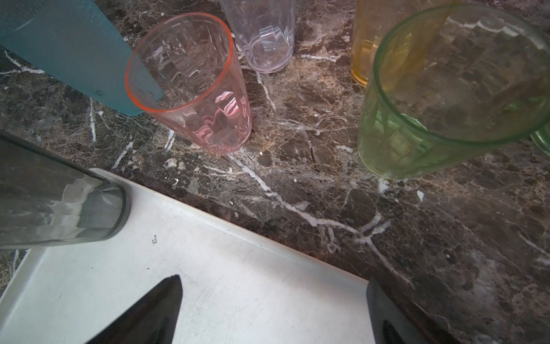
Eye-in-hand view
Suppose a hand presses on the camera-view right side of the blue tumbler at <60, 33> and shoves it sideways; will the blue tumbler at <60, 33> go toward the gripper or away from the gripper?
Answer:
away from the gripper
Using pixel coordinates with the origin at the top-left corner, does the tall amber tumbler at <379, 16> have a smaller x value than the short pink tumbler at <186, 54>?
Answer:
no
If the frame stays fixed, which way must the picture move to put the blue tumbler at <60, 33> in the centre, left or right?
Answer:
right
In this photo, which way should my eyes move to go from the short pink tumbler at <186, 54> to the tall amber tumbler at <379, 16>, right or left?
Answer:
right
